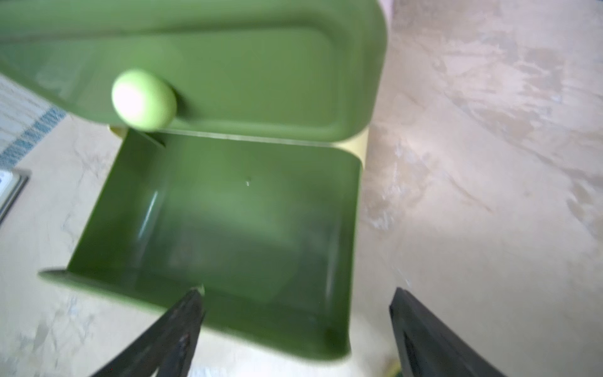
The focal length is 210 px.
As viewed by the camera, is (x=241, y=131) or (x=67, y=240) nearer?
(x=241, y=131)

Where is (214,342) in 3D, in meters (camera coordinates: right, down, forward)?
(-0.064, 0.113, 0.164)

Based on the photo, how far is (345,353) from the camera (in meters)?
0.118

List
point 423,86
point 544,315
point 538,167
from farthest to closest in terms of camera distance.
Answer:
point 423,86
point 538,167
point 544,315

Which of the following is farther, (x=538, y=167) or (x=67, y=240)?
(x=67, y=240)

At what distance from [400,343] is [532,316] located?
11.9 cm

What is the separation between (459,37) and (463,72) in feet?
0.149

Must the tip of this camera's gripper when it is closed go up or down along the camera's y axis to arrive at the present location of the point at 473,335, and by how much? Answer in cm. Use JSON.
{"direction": "down", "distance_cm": 4.0}

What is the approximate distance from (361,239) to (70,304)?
0.274m

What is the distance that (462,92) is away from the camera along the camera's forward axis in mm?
197

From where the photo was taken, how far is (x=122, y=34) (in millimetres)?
74

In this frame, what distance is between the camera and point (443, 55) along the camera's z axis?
0.214 m

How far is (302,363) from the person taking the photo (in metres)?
0.150

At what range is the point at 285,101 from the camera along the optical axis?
8.7 centimetres

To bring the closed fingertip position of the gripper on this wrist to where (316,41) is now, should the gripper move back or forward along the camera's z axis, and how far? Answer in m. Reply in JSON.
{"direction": "back", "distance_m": 0.033}

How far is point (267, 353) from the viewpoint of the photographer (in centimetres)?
15.5

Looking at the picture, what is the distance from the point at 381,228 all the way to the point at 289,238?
0.244 ft

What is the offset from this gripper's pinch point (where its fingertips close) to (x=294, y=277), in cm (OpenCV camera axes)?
(-0.3, 1.5, 6.9)

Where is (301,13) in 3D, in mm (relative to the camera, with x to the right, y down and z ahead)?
(1, -43, 56)

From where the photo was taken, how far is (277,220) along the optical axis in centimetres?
18.0

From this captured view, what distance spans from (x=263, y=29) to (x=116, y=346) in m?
0.248

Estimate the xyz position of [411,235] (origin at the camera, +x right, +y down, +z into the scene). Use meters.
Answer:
(0.089, 0.035, 0.164)

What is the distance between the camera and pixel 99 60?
0.090m

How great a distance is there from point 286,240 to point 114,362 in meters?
0.121

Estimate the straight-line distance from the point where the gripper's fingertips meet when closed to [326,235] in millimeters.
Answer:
79

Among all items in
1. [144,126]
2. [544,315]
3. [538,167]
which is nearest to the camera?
[144,126]
